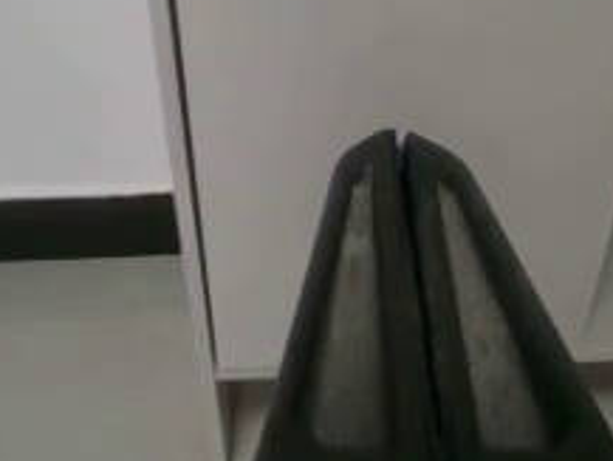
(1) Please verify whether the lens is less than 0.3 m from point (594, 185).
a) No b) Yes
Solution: a) No
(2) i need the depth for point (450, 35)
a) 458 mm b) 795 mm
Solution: a) 458 mm
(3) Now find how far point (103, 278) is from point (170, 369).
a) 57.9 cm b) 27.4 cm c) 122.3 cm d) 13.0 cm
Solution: d) 13.0 cm
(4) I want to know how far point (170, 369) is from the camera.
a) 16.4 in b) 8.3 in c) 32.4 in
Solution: c) 32.4 in
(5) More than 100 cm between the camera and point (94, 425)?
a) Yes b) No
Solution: b) No
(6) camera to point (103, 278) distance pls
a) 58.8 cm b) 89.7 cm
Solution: b) 89.7 cm
